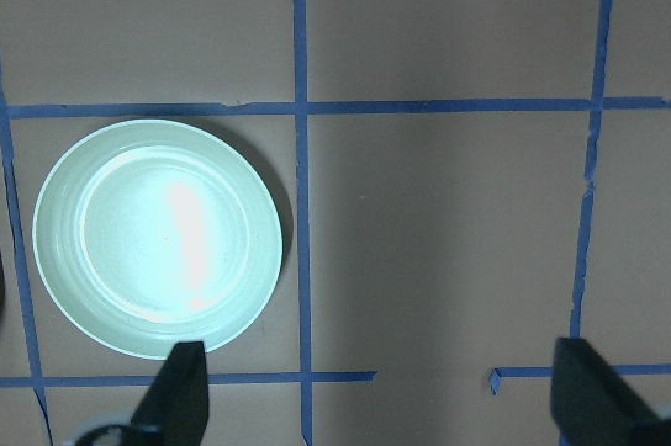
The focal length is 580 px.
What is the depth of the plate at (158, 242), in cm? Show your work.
True span ~ 19.9 cm
Edges: (34, 257), (278, 218)
Span in pixels = sqrt((278 - 34)**2 + (257 - 218)**2) = 247 px
Distance = focal length * true span / span in pixels = 580 * 19.9 / 247 = 46.7 cm
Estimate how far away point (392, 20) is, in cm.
45.0
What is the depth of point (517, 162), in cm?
47.8
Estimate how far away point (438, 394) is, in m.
0.53
